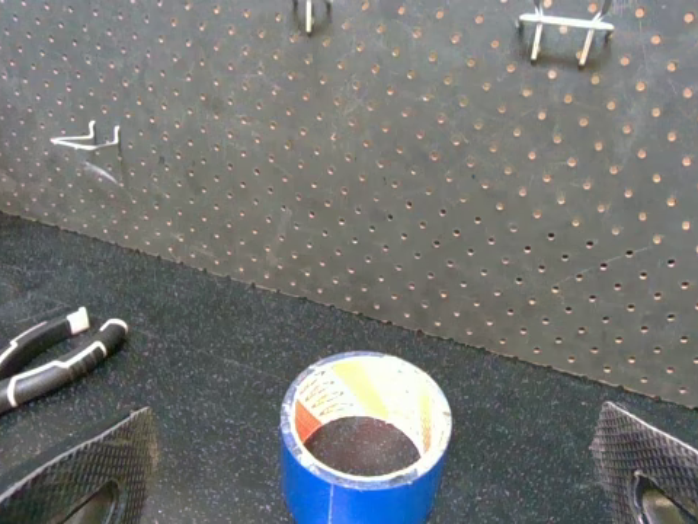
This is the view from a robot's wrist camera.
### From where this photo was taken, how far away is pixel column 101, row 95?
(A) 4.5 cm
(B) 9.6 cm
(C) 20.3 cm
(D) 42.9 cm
D

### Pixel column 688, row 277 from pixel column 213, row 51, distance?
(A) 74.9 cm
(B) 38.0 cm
B

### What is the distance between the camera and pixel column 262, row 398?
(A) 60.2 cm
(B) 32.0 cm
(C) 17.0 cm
B

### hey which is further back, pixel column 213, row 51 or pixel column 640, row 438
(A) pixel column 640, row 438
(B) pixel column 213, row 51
B

